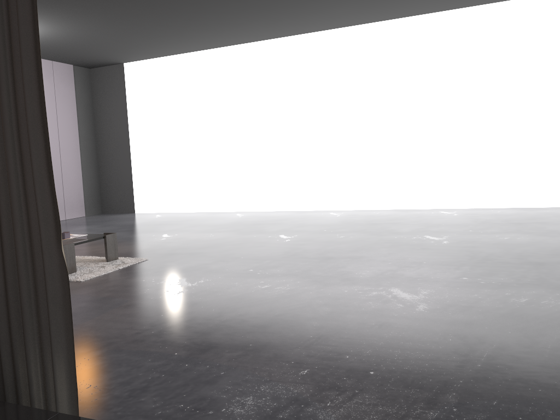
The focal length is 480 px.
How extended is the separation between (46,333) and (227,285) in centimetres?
219

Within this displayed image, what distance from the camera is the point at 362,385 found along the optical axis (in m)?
1.95

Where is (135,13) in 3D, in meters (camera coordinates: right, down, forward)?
(-1.96, -2.34, 6.57)

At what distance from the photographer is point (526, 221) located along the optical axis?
5805 mm

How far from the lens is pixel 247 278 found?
3.82 metres

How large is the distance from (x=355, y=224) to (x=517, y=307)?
12.0 ft

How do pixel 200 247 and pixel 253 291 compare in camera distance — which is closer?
pixel 253 291

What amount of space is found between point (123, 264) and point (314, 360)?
2.90 metres

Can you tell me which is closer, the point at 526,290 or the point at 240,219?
the point at 526,290

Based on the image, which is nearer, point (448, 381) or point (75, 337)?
point (448, 381)

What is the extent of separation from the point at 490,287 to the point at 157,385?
2.23 metres

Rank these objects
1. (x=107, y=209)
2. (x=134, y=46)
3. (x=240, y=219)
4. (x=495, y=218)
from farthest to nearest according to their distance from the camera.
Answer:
(x=107, y=209) → (x=134, y=46) → (x=240, y=219) → (x=495, y=218)

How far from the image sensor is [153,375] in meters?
2.16

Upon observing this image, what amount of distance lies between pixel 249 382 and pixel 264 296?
127 centimetres

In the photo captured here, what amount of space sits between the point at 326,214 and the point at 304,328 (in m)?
5.09

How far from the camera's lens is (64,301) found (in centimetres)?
145

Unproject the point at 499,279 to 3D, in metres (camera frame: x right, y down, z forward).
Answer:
(1.53, 0.65, 3.37)

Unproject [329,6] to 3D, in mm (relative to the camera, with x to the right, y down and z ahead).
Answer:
(689, -2502, 6741)

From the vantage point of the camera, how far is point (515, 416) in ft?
5.45

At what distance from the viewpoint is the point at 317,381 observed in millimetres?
2003

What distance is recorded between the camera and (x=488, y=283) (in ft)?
10.8

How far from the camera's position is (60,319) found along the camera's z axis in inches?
57.3

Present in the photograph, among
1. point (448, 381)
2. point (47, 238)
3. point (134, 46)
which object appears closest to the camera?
point (47, 238)
